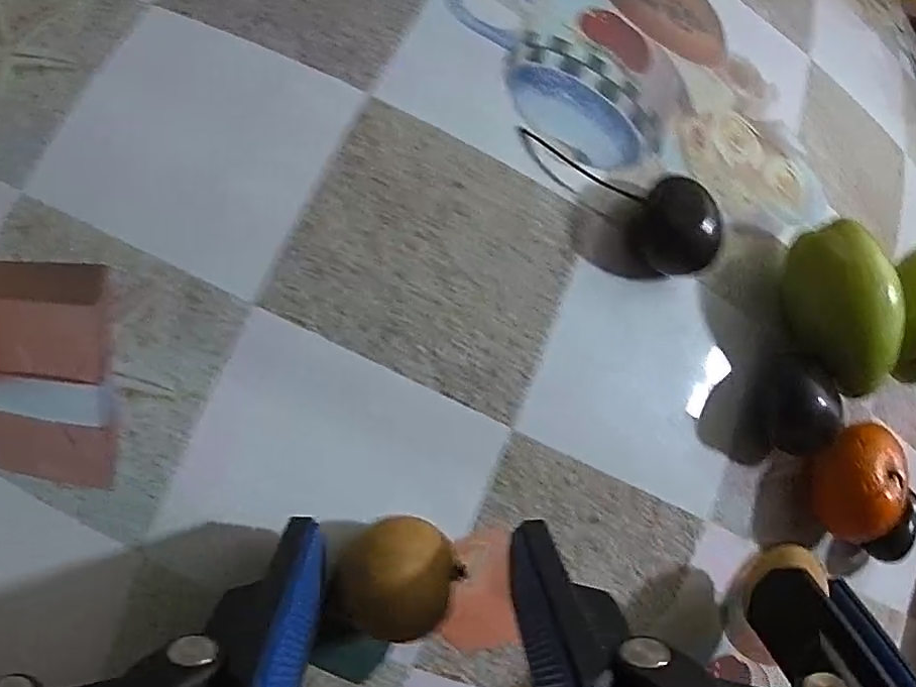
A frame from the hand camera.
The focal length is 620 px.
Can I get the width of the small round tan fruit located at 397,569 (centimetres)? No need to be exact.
~2 cm.

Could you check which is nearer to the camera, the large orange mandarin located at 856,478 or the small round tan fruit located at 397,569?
The small round tan fruit.

